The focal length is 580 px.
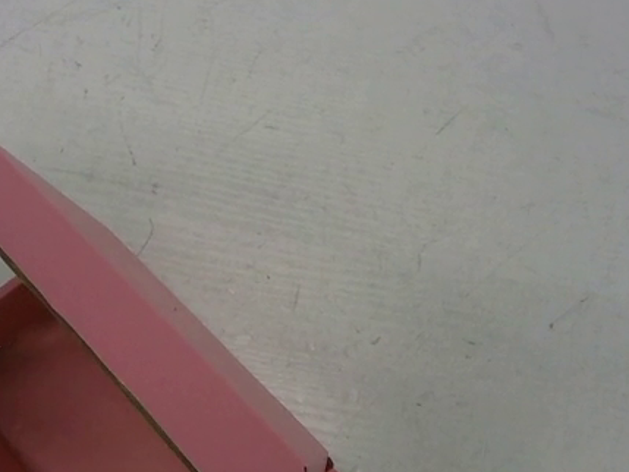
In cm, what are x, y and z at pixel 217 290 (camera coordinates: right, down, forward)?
(-3.9, 2.2, 22.8)

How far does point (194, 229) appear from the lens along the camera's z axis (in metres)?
0.240

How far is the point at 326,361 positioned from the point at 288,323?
21mm

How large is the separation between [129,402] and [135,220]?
7.6cm

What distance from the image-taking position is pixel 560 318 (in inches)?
8.90

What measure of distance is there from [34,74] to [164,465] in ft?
0.631

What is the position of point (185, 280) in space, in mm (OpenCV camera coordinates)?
(-52, 18, 230)

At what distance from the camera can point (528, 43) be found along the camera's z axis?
0.936 ft

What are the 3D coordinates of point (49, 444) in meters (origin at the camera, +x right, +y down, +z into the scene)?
(-0.097, 0.076, 0.201)

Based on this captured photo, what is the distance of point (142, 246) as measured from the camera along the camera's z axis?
236 mm

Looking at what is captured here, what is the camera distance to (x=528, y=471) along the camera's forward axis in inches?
7.93

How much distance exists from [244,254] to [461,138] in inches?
4.31

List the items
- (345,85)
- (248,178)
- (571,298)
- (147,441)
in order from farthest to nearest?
(345,85) → (248,178) → (571,298) → (147,441)

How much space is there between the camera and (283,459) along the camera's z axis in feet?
0.334

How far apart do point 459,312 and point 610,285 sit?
6.3 centimetres

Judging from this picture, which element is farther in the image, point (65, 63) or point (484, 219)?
point (65, 63)

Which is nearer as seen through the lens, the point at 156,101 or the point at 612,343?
the point at 612,343

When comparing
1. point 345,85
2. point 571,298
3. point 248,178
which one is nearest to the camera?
point 571,298

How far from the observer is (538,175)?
0.254m

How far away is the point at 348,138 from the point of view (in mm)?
260

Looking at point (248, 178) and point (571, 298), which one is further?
point (248, 178)

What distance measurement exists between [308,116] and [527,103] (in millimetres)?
100

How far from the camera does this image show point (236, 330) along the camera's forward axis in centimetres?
22.1
